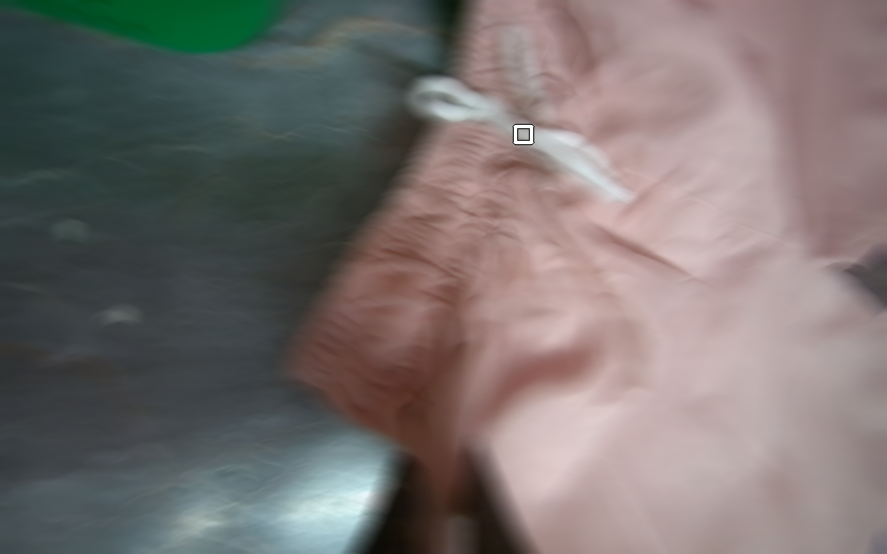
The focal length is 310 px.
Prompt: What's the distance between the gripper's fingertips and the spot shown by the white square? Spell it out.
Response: One hundred twenty-one millimetres.

